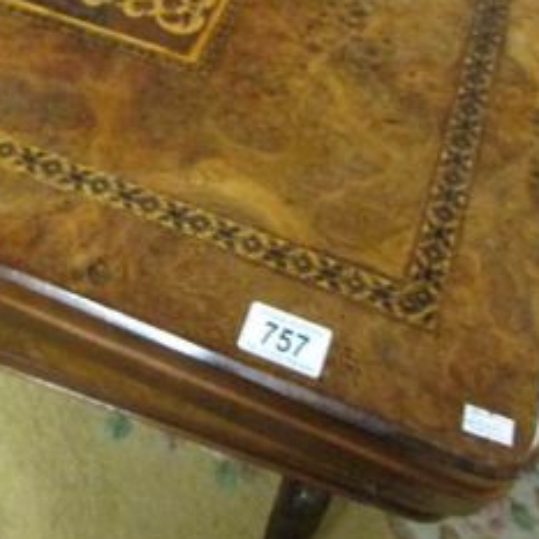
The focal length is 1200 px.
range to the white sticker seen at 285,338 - 27.4 inches
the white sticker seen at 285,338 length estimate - 2.0 inches
